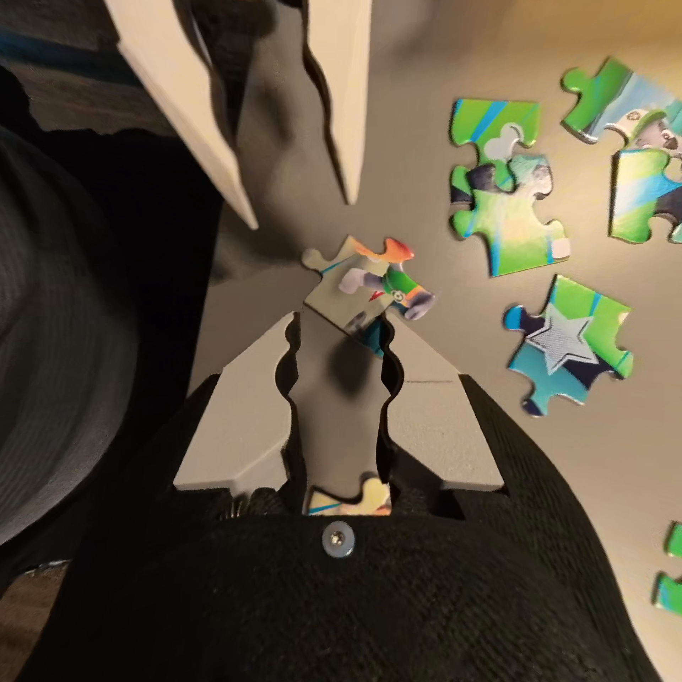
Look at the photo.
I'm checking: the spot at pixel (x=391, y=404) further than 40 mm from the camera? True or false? true
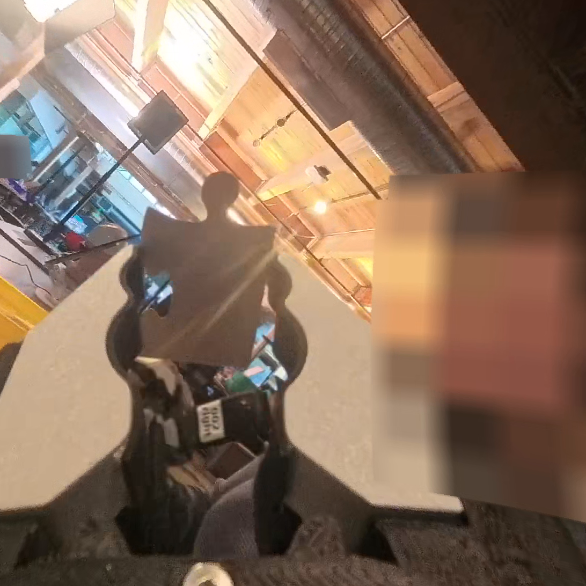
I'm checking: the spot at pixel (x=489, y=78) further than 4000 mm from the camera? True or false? false
